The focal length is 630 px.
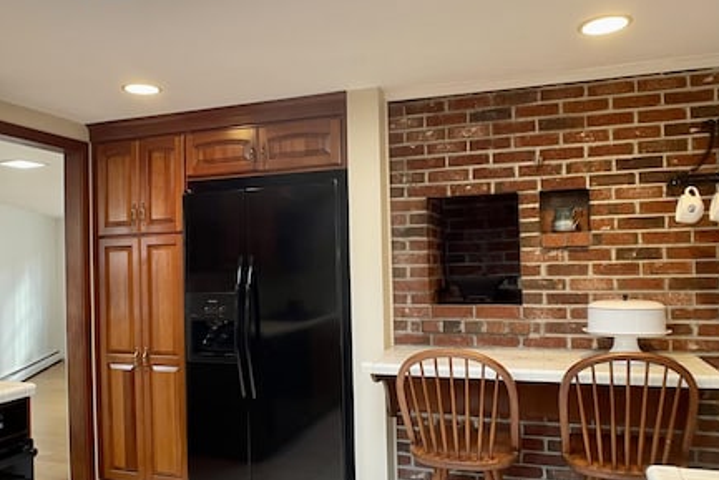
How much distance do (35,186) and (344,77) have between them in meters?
4.45

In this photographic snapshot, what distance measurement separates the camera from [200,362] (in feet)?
10.2

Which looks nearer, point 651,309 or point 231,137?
point 651,309

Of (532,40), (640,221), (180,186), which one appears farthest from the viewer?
(180,186)

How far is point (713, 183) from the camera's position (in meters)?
2.63

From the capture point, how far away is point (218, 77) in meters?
2.59

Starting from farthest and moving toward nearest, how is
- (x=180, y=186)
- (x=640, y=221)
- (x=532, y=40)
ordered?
(x=180, y=186), (x=640, y=221), (x=532, y=40)

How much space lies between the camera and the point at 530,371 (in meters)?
2.40

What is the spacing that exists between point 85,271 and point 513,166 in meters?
2.30

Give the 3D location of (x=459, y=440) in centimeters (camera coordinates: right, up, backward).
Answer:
(38, -78, -253)

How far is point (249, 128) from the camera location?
3.11 metres

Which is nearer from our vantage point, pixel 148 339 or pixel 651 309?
pixel 651 309

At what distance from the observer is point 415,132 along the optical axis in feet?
9.76

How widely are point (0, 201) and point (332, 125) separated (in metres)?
5.20

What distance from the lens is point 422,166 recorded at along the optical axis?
2.97 m

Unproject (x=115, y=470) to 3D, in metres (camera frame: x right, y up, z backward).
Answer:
(-1.33, -1.25, -3.42)

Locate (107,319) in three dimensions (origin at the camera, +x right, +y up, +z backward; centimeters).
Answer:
(-139, -44, -340)

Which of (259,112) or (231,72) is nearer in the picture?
(231,72)

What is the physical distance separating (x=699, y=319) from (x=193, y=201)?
2310 mm

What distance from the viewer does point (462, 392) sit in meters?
2.59

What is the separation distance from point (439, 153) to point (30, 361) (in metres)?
6.36

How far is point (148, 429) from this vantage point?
3328mm

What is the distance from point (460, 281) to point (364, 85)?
109cm
